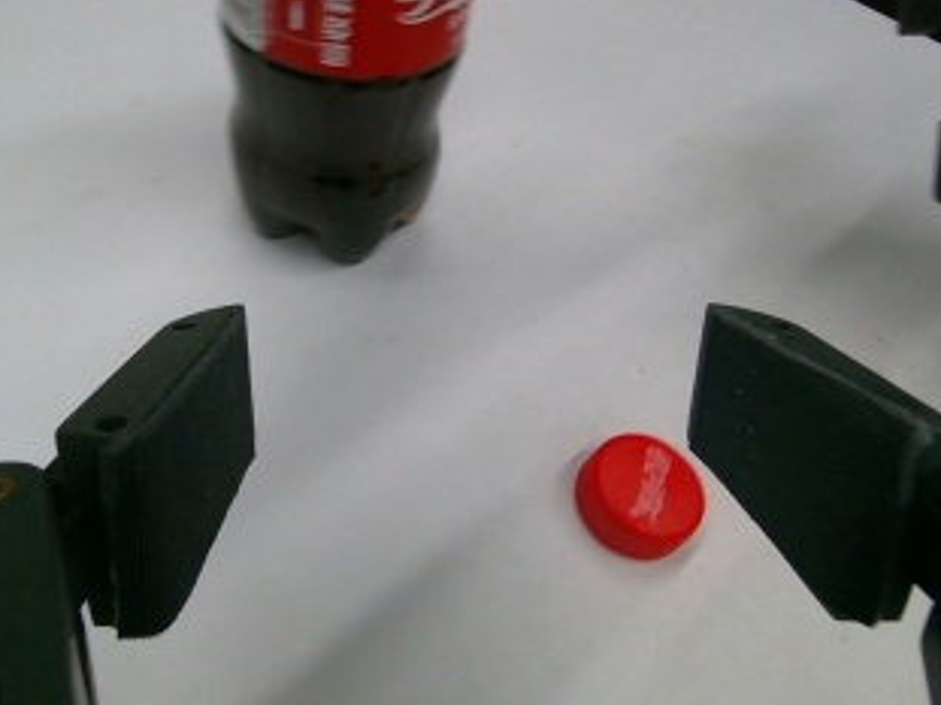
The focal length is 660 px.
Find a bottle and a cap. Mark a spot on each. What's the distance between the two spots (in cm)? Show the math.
Bottle: pixel (340, 128), depth: about 16.2 cm
Cap: pixel (642, 494), depth: about 16.0 cm
Difference in the image plane: about 11.7 cm
Depth difference = 16.2 - 16.0 = 0.2 cm
Distance = sqrt(difference in the image plane^2 + depth difference^2) = sqrt(11.7^2 + 0.2^2) = 11.7 cm
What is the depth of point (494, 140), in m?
0.25
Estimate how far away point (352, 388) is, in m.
0.18
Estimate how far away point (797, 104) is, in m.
0.32
